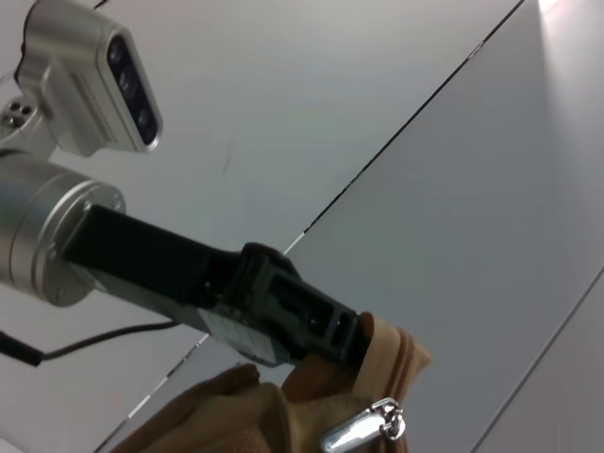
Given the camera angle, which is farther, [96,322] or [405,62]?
[405,62]

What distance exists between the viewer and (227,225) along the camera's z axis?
2.581 feet

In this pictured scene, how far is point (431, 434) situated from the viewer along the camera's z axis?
1.781 feet

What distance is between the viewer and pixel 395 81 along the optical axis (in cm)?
86.7

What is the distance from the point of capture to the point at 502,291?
2.013 ft

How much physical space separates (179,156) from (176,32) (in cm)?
14.9

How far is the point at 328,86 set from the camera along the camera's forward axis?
81.2cm

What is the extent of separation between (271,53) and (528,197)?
1.225ft

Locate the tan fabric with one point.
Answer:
[246,415]

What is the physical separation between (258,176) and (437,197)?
0.803 feet

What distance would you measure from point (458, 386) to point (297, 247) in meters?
0.324

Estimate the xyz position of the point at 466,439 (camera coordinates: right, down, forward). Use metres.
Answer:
(0.144, 0.193, 0.525)

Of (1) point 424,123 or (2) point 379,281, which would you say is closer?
(2) point 379,281

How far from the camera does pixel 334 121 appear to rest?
0.830 m

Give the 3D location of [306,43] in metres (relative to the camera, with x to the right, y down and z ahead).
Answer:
(-0.003, -0.249, 0.778)

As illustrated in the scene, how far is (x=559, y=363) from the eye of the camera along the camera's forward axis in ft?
1.724

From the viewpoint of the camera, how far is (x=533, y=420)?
504mm
